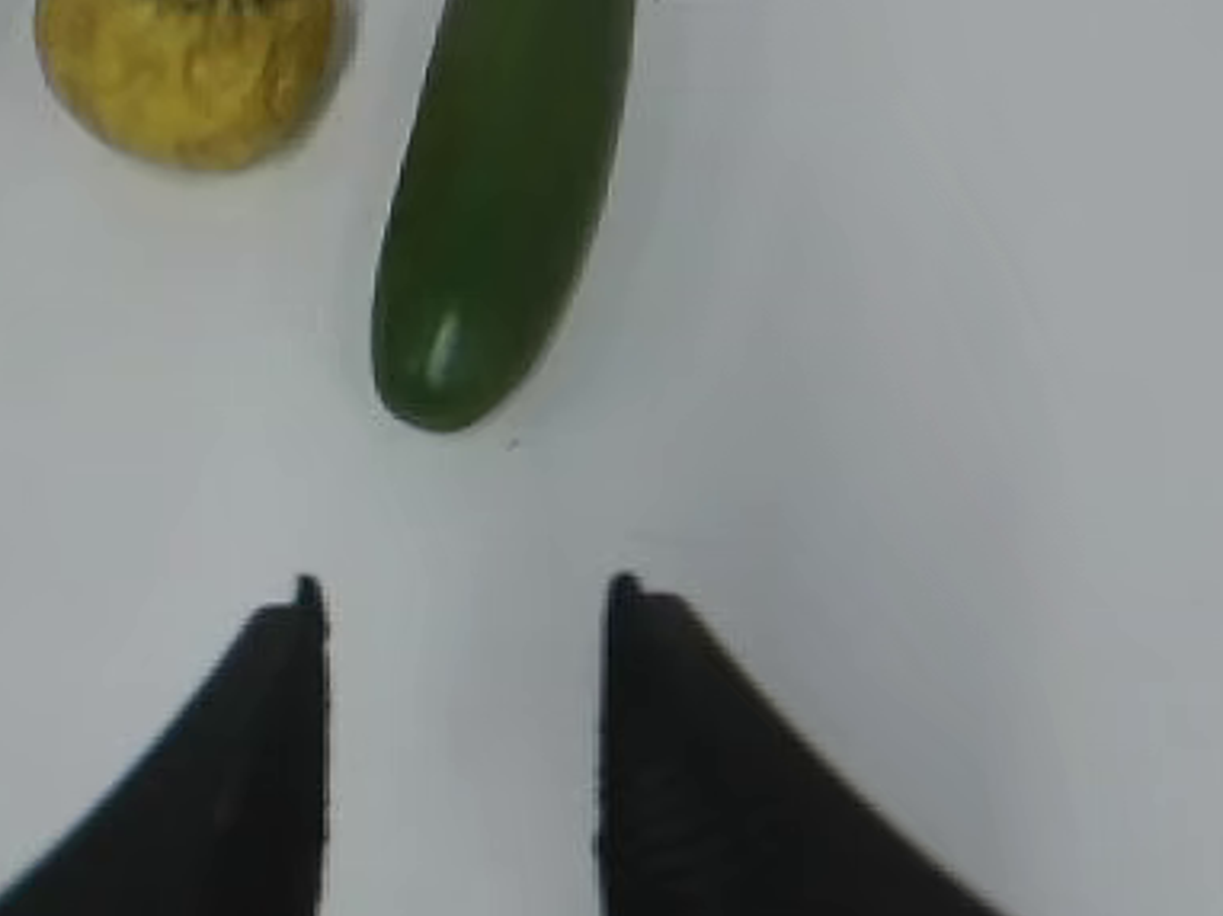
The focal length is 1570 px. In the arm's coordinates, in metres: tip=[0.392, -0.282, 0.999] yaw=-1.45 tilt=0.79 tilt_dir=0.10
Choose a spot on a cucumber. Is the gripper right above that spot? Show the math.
Cucumber: at (517, 123)
Spot straight below the gripper: (426, 864)
Gap right in the image ≈ 0.022 m
Gap up in the image ≈ 0.162 m
Image right, in the arm's axes = (cos(yaw), sin(yaw)) = (cos(-1.45), sin(-1.45)) = (0.121, -0.993)
Image up, in the arm's axes = (-sin(yaw), cos(yaw)) = (0.993, 0.121)
Move = gap right · image right + gap up · image up = 0.022 · (0.121, -0.993) + 0.162 · (0.993, 0.121) = (0.164, -0.002) m
New position = tip + move = (0.392, -0.282) + (0.164, -0.002) = (0.556, -0.284) m
Length of the move = √(0.164² + (-0.002)²) = 0.164 m
Lined up (within 0.02 m)? 0.164 ≥ 0.02, so no
